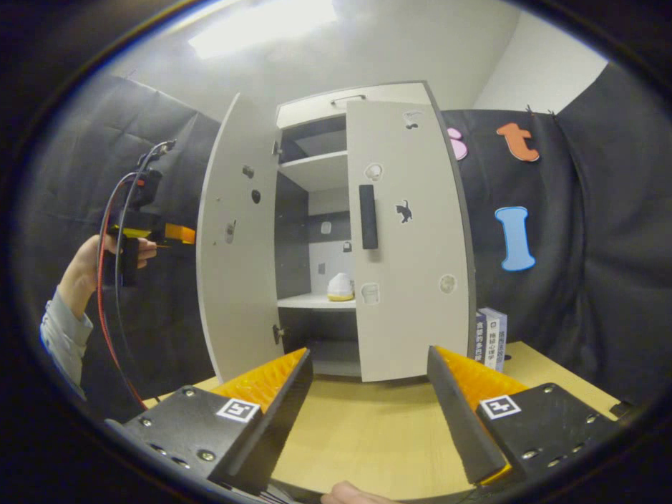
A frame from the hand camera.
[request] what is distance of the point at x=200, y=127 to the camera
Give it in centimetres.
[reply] From the viewpoint of this photo, the point at x=200, y=127 is 76.9 centimetres away.
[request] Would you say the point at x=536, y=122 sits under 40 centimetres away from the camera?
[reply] no
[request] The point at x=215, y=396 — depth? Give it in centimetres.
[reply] The point at x=215, y=396 appears at a camera distance of 7.1 centimetres.
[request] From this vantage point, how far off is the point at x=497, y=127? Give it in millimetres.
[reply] The range from the camera to the point at x=497, y=127 is 806 millimetres.
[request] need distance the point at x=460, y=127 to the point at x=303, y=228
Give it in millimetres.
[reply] Measured in 3D, the distance from the point at x=460, y=127 to the point at x=303, y=228 is 979 millimetres.
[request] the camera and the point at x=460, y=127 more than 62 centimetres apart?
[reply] yes
